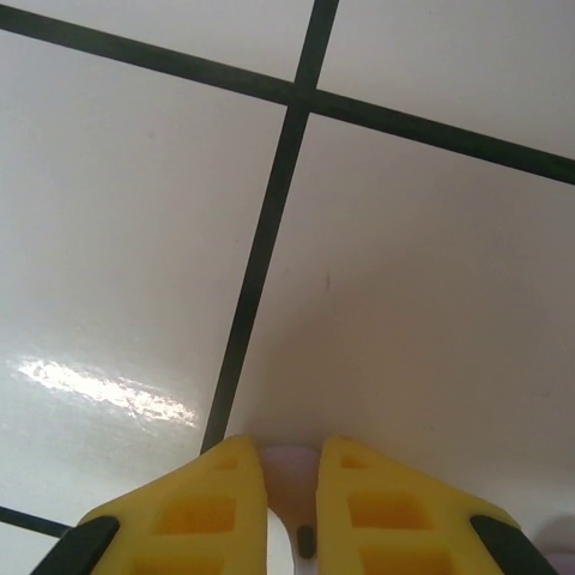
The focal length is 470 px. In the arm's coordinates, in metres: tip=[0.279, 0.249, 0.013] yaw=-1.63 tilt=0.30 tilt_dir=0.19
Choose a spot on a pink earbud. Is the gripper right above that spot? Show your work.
Pink earbud: pixel (289, 474)
Spot straight below the gripper: (292, 459)
Offset right in the picture ≈ -0.001 m
Offset up in the picture ≈ -0.001 m
Picture right, in the arm's axes = (cos(yaw), sin(yaw)) = (cos(-1.63), sin(-1.63)) = (-0.059, -0.998)
Picture up, in the arm's axes = (-sin(yaw), cos(yaw)) = (0.998, -0.059)
Move = offset right * picture right + offset up * picture up = -0.001 * (-0.059, -0.998) + (-0.001) * (0.998, -0.059) = (-0.001, 0.001) m
New position = tip + move = (0.279, 0.249) + (-0.001, 0.001) = (0.278, 0.250) m
Distance to move = sqrt((-0.001)^2 + 0.001^2) = 0.001 m
Lined up (within 0.02 m)? 0.001 < 0.02, so yes
